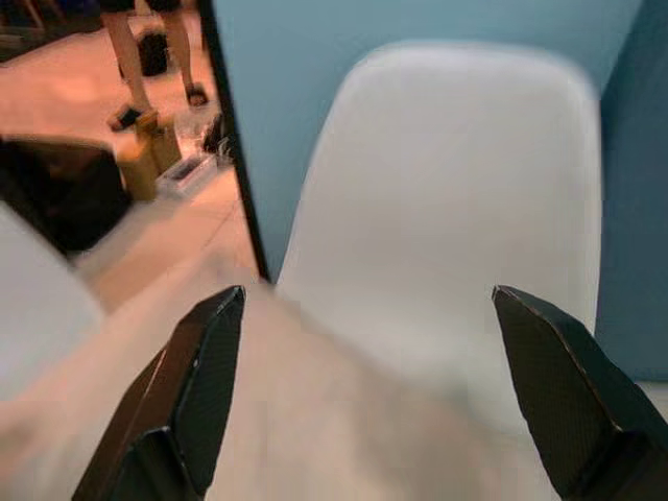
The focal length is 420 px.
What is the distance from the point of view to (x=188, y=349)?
8.0cm

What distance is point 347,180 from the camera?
16.03 inches

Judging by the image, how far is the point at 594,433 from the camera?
2.79 inches

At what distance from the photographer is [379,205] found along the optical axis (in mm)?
406

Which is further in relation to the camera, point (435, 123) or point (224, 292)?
point (435, 123)

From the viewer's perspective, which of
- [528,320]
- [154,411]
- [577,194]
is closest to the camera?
[154,411]

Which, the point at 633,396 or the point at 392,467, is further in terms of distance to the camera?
the point at 392,467

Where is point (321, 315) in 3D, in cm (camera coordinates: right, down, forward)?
(-1.4, 7.9, 47.4)

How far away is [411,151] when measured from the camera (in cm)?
37.8

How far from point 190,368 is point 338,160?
1.129 ft

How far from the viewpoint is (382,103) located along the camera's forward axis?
373 millimetres

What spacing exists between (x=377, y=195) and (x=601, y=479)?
1.124ft

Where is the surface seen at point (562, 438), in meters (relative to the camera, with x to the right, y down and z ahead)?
(0.044, 0.037, 0.080)

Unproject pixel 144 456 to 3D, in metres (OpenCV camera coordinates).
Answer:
(-0.030, 0.033, 0.066)

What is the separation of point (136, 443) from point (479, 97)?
0.347 metres

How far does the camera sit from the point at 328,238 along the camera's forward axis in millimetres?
437

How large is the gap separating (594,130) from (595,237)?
0.089m

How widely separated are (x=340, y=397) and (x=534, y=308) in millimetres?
354

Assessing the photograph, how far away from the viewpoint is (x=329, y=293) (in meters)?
0.460

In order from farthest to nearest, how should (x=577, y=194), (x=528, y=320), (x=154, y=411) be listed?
(x=577, y=194)
(x=528, y=320)
(x=154, y=411)

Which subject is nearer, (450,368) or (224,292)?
(224,292)

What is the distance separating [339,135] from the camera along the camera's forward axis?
39.4 cm
